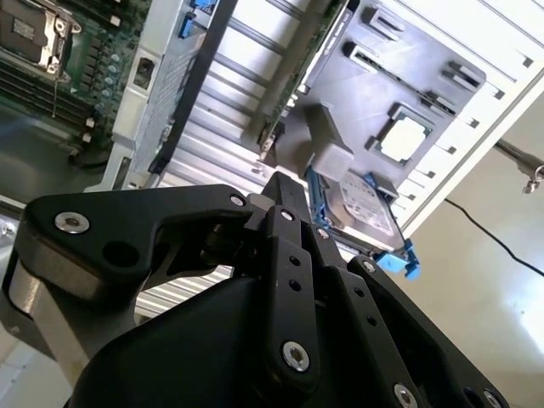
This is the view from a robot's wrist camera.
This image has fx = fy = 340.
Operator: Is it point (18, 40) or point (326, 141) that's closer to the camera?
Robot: point (326, 141)
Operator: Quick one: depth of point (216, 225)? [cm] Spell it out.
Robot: ten centimetres
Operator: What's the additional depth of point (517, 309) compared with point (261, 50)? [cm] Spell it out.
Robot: one hundred forty-eight centimetres
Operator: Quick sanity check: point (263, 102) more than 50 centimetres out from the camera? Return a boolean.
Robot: false
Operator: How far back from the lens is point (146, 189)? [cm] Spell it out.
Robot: nine centimetres
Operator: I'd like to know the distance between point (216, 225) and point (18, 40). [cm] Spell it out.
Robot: thirty-eight centimetres
